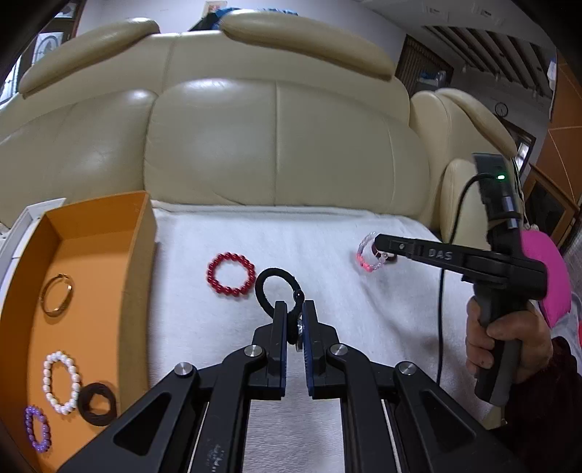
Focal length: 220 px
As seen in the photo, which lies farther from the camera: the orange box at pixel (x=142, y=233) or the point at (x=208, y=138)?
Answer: Of the orange box at pixel (x=142, y=233) and the point at (x=208, y=138), the one farther from the camera is the point at (x=208, y=138).
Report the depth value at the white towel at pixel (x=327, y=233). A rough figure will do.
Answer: The camera depth at the white towel at pixel (x=327, y=233) is 14 inches.
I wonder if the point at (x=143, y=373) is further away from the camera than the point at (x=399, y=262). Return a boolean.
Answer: False
